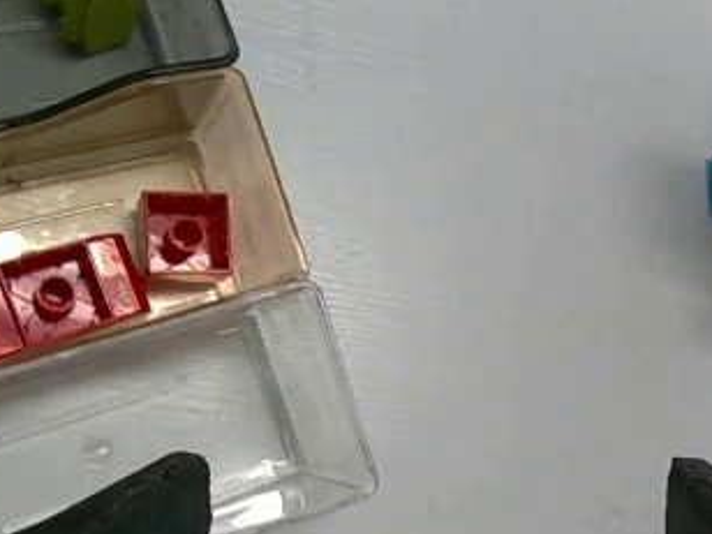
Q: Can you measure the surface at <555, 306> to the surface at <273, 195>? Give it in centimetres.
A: roughly 17.1 centimetres
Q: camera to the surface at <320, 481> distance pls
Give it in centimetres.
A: roughly 37.8 centimetres
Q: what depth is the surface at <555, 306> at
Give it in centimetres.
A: roughly 43.7 centimetres
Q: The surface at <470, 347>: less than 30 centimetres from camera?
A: nope
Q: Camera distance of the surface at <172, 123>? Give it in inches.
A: roughly 14.5 inches
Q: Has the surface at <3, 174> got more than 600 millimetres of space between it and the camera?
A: nope
